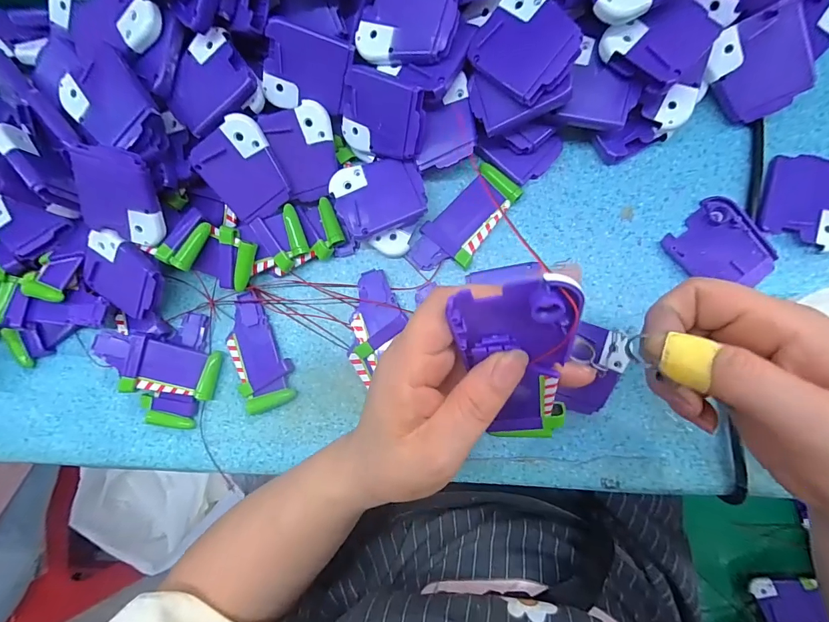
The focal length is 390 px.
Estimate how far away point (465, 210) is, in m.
0.285
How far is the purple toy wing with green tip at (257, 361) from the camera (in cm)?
30.4
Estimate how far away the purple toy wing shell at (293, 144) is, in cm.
28.6
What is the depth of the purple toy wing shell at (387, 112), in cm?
26.5
